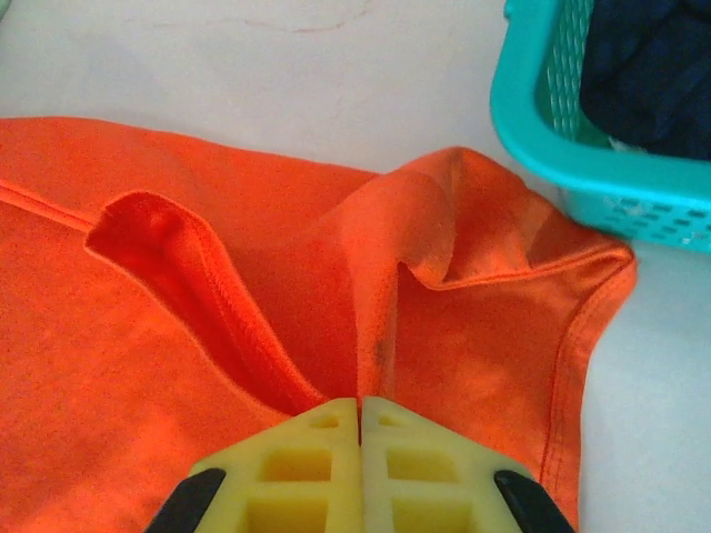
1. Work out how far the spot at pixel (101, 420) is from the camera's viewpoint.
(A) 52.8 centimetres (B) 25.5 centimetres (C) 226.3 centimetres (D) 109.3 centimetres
B
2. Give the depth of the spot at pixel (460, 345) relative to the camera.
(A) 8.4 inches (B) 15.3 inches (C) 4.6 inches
A
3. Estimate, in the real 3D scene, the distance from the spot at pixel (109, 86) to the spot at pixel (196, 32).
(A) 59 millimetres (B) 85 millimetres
B
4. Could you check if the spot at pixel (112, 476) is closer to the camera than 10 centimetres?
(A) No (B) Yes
A
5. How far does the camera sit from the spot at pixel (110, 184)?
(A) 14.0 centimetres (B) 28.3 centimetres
B
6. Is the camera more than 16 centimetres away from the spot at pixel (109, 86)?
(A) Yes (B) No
A
